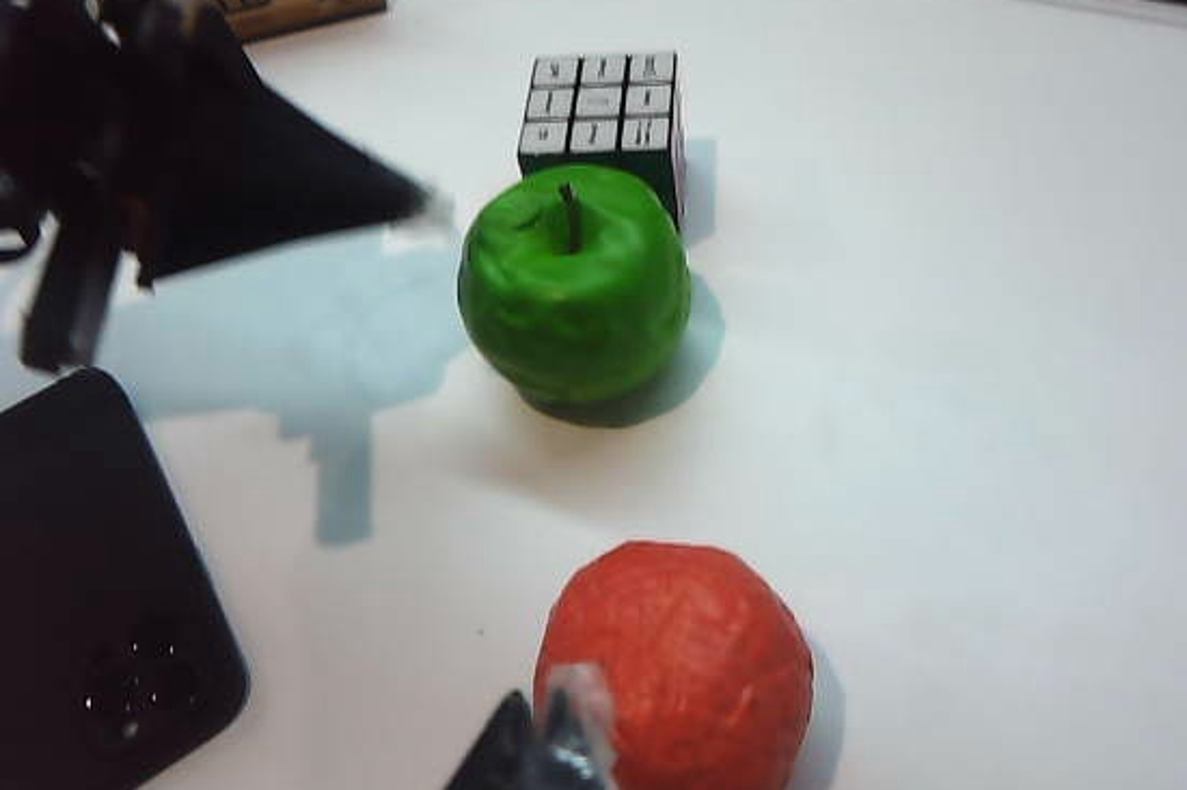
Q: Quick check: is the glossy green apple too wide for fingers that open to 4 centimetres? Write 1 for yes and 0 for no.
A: 1
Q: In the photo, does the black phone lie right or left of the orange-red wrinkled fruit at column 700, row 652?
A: Left
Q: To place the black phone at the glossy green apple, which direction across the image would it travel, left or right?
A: Right
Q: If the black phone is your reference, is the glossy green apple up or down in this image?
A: Up
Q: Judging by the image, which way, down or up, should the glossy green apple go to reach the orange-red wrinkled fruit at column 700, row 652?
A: Down
